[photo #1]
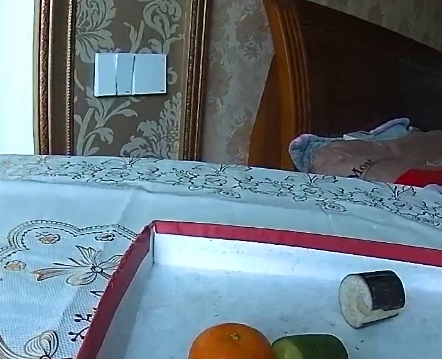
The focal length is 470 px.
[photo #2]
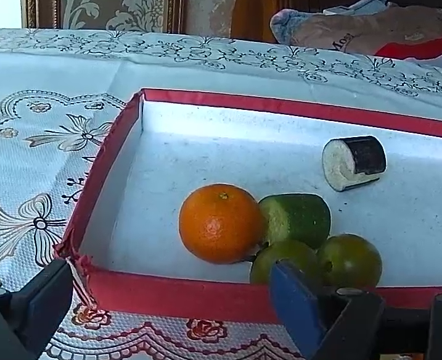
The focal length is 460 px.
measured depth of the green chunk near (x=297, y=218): 0.238 m
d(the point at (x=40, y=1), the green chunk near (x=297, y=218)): 0.779 m
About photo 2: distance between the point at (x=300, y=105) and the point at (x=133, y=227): 0.170 m
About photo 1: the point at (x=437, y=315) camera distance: 0.314 m
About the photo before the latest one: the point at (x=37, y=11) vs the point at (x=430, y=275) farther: The point at (x=37, y=11)
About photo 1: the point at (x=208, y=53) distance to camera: 1.163 m
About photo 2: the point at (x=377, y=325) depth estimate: 0.089 m
